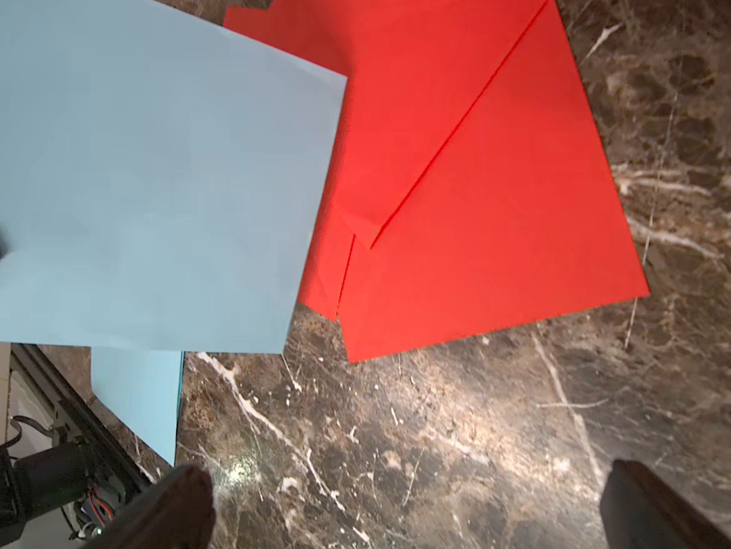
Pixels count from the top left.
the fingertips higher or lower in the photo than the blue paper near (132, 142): Lower
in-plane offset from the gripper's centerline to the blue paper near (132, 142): Left: 14.9 cm, up: 3.4 cm
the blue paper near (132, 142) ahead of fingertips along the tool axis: 16.1 cm
